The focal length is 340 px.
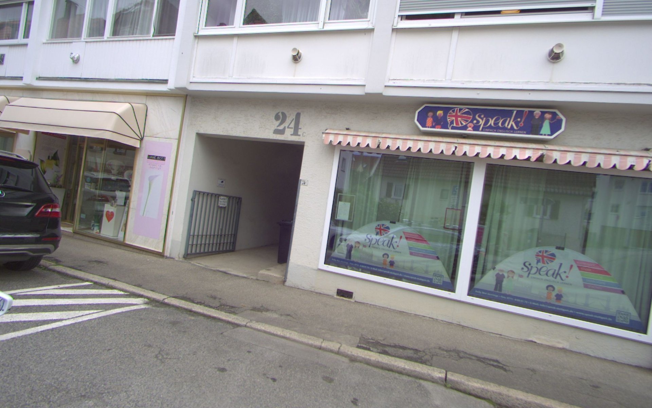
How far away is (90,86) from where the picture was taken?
779cm

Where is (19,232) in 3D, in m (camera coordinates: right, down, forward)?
(-4.15, 0.25, 4.51)

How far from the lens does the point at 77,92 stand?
26.8 feet

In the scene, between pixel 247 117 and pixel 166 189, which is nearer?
pixel 247 117

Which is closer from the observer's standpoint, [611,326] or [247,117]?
[611,326]

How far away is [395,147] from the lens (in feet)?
17.6

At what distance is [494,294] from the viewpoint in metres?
5.08

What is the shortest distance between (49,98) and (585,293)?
39.5ft

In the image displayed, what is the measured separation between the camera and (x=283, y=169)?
35.7 ft

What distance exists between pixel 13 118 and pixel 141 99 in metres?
3.14

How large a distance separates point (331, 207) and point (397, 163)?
4.47 ft

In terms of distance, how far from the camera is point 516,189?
5.14 meters

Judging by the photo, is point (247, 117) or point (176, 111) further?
point (176, 111)

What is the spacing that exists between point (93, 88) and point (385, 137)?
22.9ft

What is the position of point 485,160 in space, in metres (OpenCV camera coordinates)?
(2.43, -0.78, 5.17)

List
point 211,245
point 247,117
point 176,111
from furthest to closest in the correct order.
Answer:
point 211,245 > point 176,111 > point 247,117

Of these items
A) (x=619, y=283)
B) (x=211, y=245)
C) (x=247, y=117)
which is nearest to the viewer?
(x=619, y=283)

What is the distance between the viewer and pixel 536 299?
4906 millimetres

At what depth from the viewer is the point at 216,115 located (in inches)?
270

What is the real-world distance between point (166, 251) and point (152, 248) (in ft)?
1.18

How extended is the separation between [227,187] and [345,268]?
12.8ft

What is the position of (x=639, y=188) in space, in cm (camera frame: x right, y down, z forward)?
(433, -33, 464)

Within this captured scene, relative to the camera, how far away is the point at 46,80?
840cm
